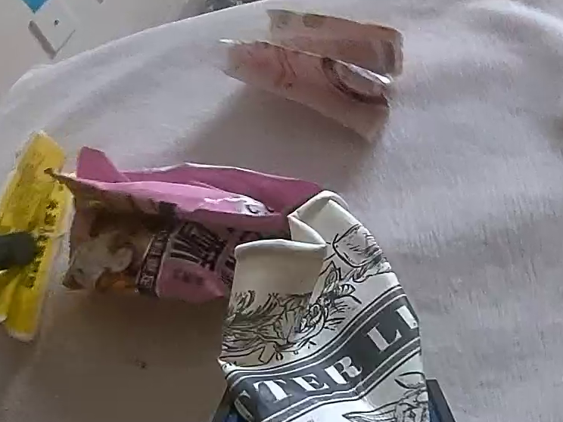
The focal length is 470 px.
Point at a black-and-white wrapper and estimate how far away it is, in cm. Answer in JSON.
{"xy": [320, 341], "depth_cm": 11.4}
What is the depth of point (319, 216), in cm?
13.0
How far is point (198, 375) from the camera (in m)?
0.198
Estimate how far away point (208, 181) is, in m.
0.205
